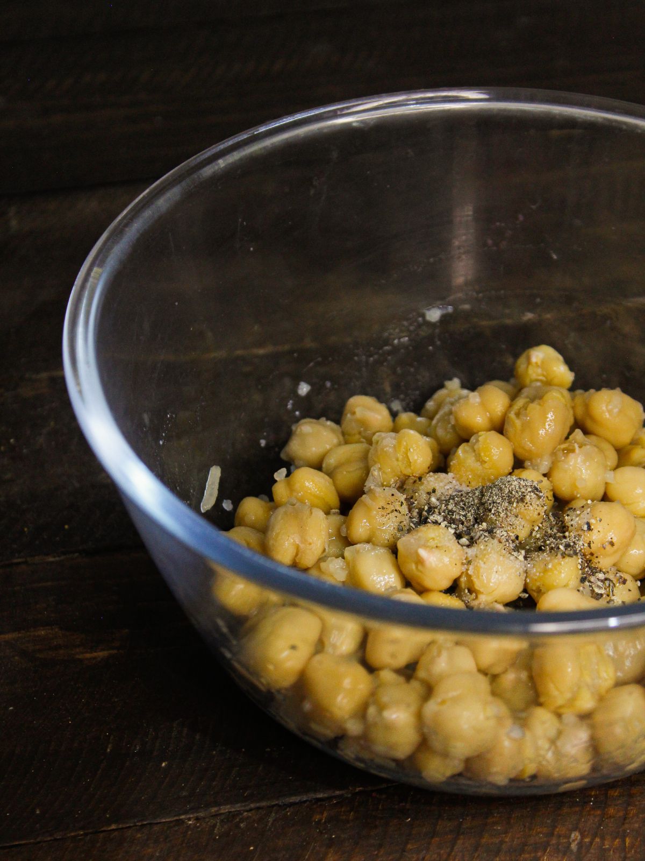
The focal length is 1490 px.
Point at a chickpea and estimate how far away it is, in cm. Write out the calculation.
Position in the image: (461, 717)
Edges: (453, 756), (468, 672)
Size in the image = sqrt((468 - 453)^2 + (756 - 672)^2) = 85 px
Actual size: about 1.2 cm
Distance from the camera = focal length * actual size / size in the image = 1490 * 1.2 / 85 = 21.0 cm
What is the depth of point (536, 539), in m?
0.266
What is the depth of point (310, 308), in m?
0.307
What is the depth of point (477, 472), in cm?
27.7
